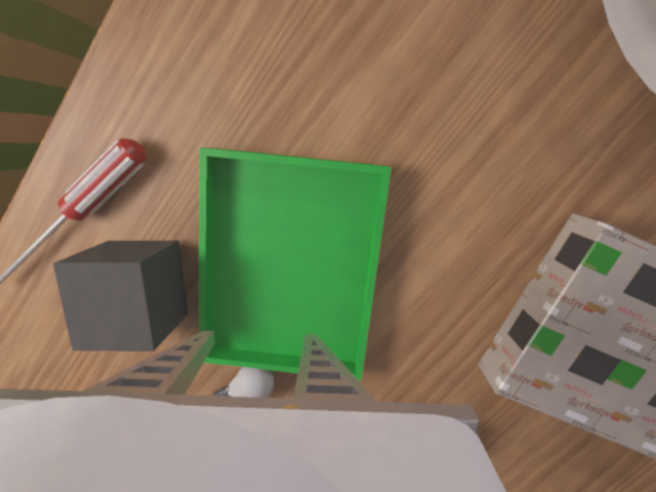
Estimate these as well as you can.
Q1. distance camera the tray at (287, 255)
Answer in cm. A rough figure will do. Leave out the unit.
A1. 23

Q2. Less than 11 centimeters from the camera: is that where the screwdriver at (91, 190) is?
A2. no

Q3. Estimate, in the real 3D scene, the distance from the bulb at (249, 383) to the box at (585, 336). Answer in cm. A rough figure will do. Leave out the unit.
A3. 20

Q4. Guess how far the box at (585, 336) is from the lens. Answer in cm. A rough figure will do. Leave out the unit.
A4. 21

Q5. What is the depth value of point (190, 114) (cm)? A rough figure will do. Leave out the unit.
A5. 21

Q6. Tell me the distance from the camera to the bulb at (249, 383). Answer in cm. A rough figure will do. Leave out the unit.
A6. 23

